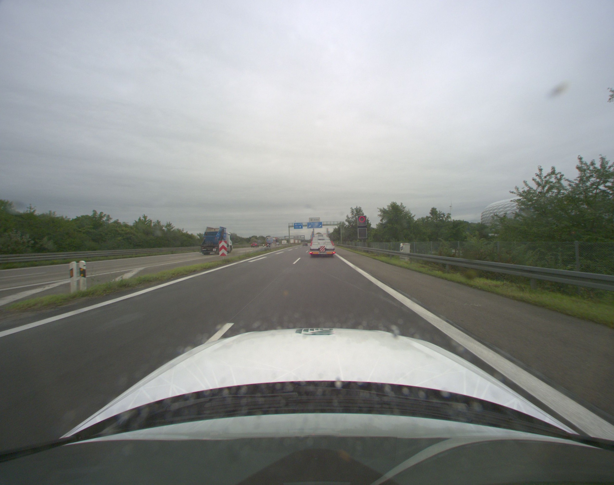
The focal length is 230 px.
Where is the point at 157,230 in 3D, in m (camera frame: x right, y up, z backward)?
(-26.34, 1.86, -39.42)

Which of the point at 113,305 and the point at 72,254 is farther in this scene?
the point at 72,254

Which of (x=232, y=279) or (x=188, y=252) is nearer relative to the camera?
(x=232, y=279)

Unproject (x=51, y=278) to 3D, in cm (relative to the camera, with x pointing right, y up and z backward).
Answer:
(-1198, -172, -1061)

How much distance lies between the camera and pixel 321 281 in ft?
29.2

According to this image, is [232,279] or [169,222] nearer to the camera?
[232,279]

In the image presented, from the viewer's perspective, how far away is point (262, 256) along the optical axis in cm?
2589

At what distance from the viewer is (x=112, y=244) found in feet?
90.7

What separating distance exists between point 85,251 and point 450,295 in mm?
31544

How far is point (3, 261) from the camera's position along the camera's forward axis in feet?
49.6

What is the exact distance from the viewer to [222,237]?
32390mm

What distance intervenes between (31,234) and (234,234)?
56.8 feet

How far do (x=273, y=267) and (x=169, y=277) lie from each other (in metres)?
5.47

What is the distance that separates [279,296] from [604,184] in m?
16.7

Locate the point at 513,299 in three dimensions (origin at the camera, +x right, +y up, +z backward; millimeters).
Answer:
(5210, -1476, -5926)

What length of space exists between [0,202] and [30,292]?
73.9ft

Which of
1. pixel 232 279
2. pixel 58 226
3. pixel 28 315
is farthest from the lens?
pixel 58 226

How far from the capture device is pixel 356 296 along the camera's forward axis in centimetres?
629

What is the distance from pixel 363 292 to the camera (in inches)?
267

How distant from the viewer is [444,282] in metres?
8.39

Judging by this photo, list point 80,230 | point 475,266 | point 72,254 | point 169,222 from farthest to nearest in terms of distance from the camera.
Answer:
point 169,222 > point 80,230 > point 72,254 > point 475,266

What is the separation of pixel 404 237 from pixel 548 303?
4463 cm

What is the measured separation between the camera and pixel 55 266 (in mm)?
16736
